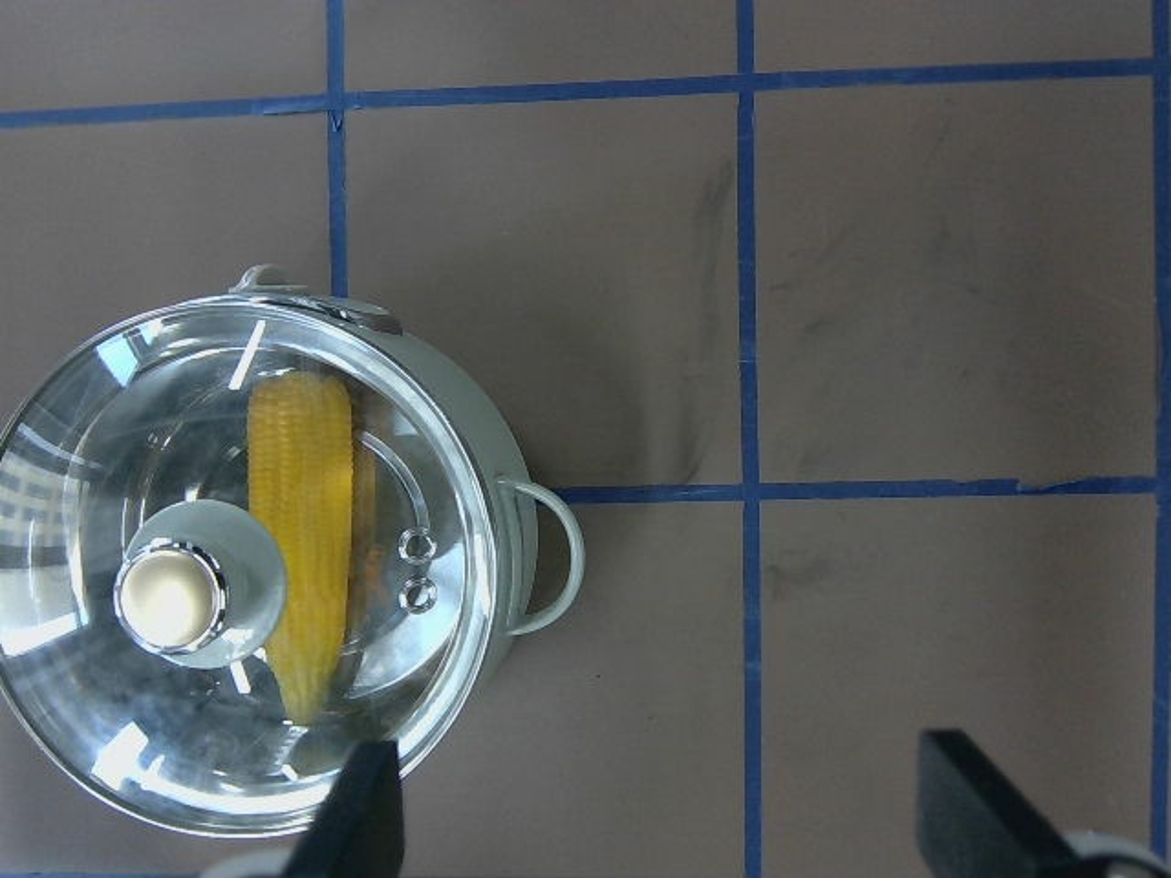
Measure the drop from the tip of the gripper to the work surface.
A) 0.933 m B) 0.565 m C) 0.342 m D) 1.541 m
C
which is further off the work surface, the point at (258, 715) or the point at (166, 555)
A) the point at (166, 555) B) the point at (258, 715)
A
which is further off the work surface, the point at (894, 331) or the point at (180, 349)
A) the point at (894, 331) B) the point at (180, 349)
B
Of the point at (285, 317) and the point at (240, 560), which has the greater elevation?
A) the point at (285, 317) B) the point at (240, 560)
B
